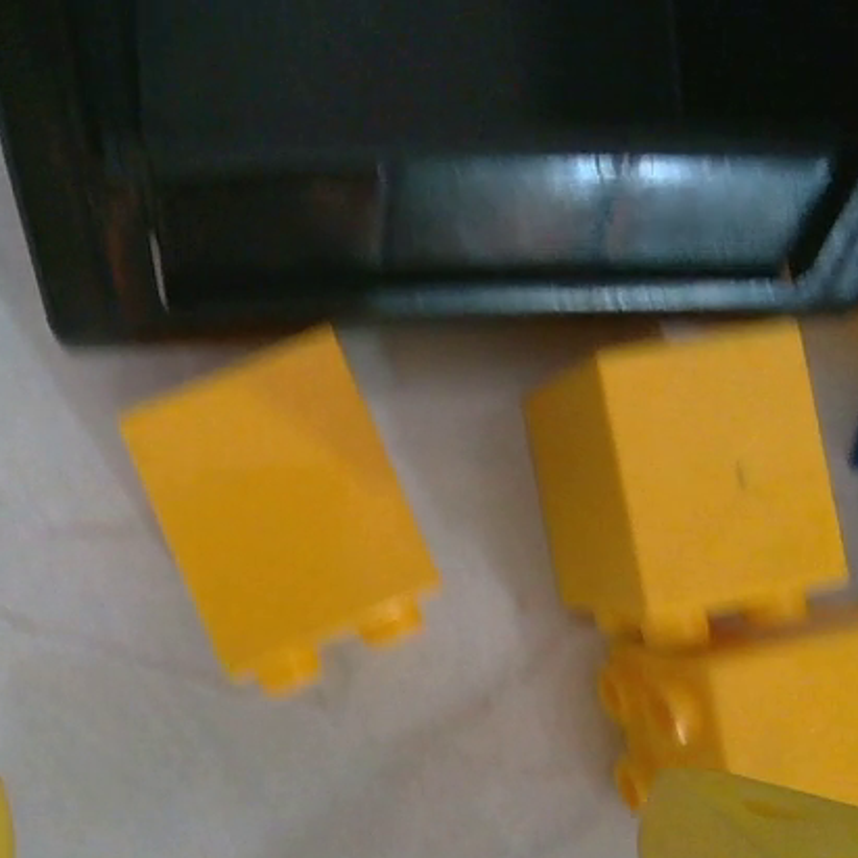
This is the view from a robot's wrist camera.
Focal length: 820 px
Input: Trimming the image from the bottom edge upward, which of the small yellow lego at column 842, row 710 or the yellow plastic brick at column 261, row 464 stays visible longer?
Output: the yellow plastic brick
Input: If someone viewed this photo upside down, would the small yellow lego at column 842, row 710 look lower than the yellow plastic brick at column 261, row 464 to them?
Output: no
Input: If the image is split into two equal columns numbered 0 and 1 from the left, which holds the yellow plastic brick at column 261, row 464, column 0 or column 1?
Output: column 0
